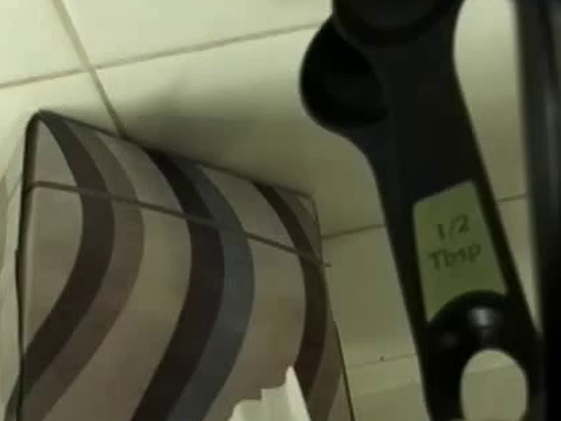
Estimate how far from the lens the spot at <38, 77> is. approx. 350 millimetres
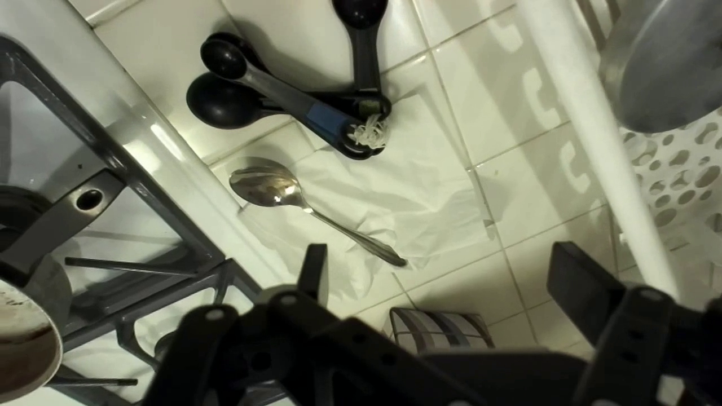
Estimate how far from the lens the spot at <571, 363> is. approx. 92 millimetres
